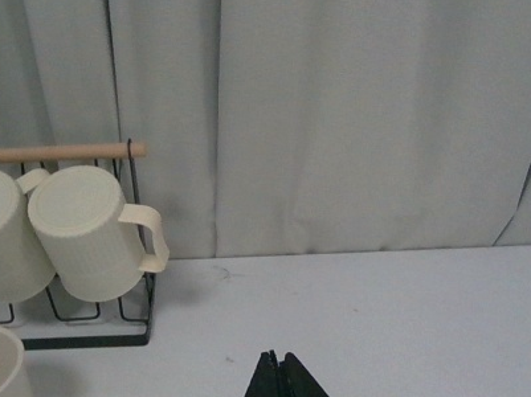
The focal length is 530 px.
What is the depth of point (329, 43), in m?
0.476
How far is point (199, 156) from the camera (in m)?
0.548
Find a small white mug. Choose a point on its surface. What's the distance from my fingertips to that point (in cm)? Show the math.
Where the fingertips would meet: pixel (255, 363), depth ≈ 10.0 cm
Small white mug: pixel (85, 224), depth ≈ 40.4 cm
Forward = object depth − fingertip depth = 40.4 − 10.0 = 30.4 cm
Right of the fingertips ≈ -10.6 cm
Down from the fingertips ≈ -3.8 cm
Straight-line distance = √(forward² + right² + down²) = √(30.4² + (-10.6)² + (-3.8)²) = 32.4 cm
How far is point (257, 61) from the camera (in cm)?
47.9
